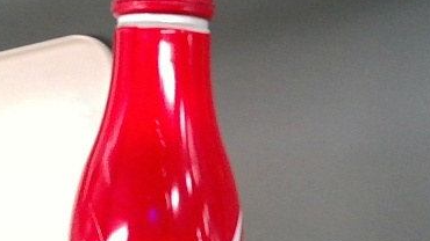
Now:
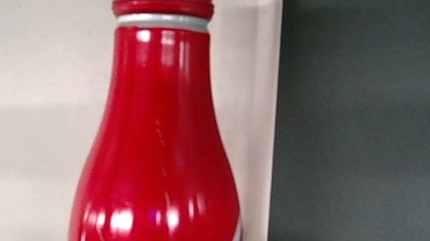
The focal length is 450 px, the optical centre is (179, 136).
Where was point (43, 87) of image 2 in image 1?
[30, 122]
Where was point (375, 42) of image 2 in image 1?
hidden
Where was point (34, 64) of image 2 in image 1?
[24, 113]
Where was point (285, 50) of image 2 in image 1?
hidden
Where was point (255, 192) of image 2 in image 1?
hidden
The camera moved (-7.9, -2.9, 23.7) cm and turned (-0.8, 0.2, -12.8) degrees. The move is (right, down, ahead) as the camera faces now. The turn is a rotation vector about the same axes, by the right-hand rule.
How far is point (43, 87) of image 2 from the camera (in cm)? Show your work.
Match in image 1: (30, 122)
Lens distortion: small
Corrected for the turn = (30, 122) rotated by (0.8, -0.2, 12.8) degrees = (36, 83)
Shift in x = 36 - 43 = -7 px, too small to triangulate
Depth ≈ 21.0 cm
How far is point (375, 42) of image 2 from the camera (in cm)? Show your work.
Match in image 1: hidden, so can't triangulate
Depth ≈ 18.4 cm
